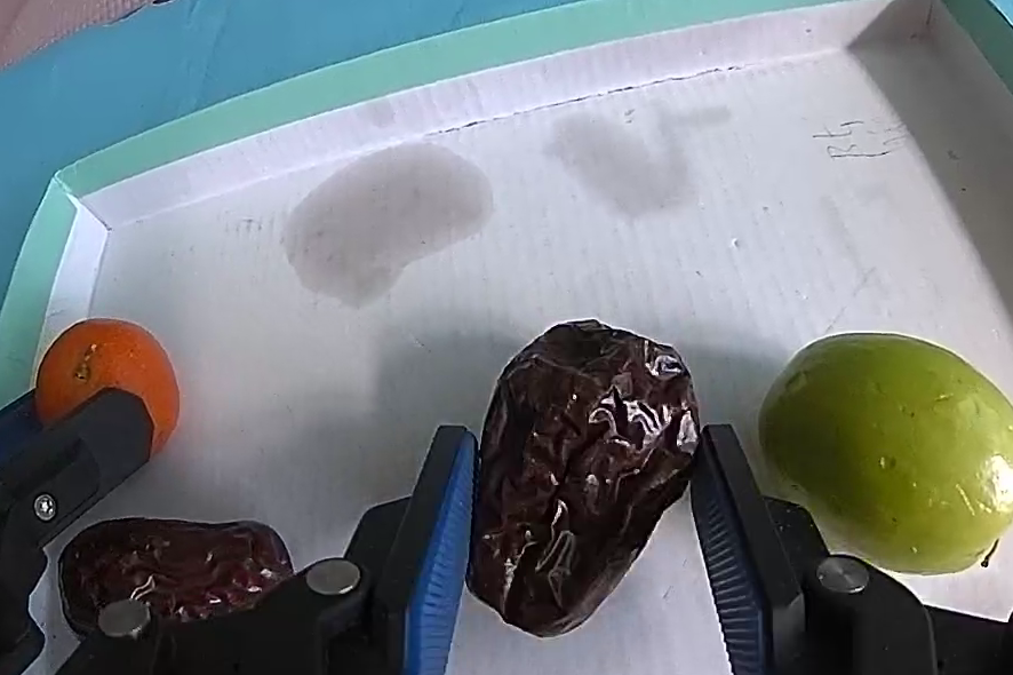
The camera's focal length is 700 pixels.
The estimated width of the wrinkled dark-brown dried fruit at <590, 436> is 0.032 m.
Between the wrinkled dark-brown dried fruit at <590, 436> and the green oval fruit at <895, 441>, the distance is 0.048 m.
